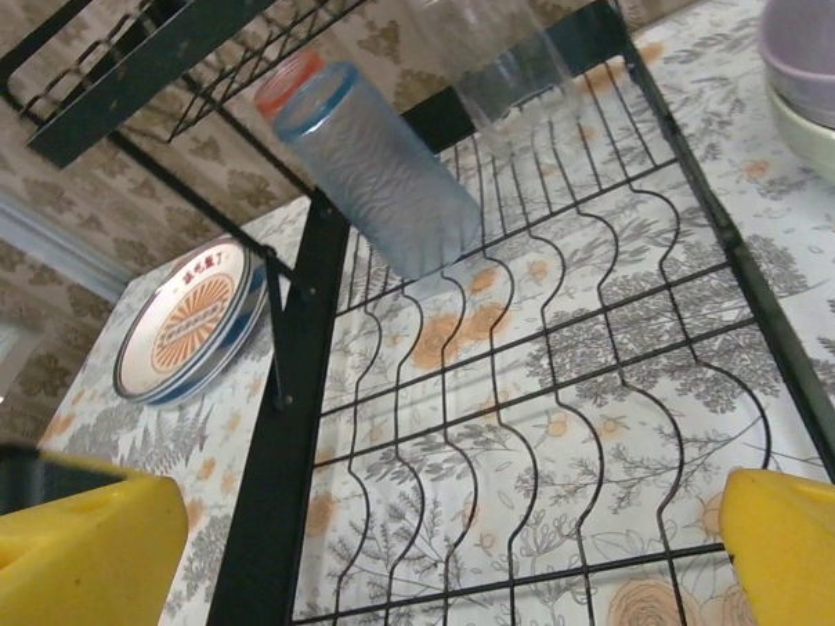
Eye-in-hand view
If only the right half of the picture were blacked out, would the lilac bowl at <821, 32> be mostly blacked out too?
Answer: yes
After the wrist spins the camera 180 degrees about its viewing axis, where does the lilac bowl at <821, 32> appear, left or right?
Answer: left
